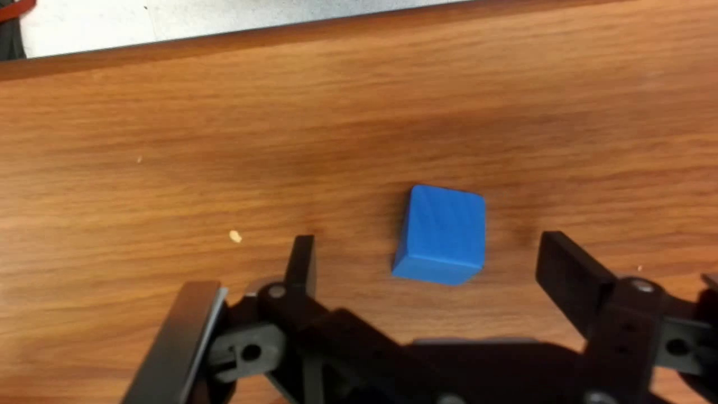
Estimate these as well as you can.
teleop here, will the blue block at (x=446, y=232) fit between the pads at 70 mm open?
yep
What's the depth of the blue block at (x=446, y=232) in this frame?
about 15.6 cm
